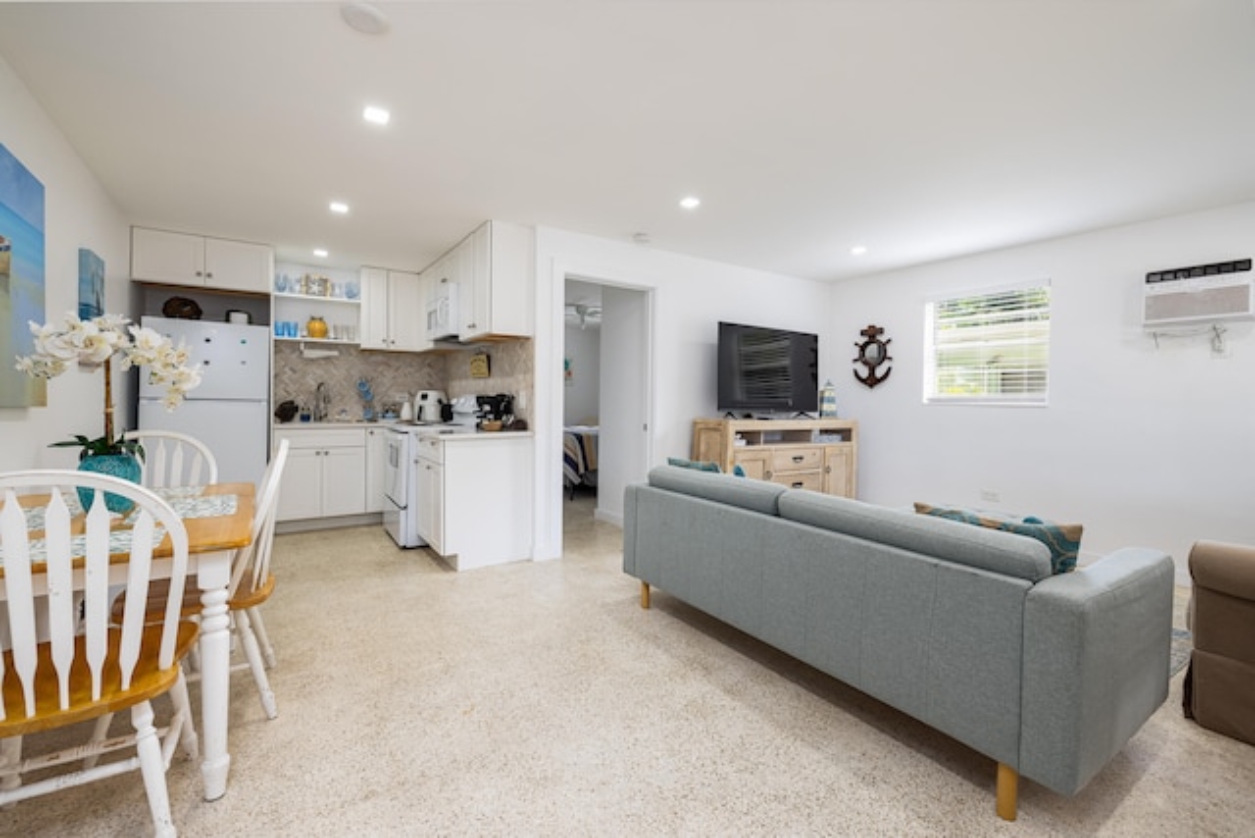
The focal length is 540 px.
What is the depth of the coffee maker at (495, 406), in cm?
418.8
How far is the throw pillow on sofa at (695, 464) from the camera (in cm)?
290.0
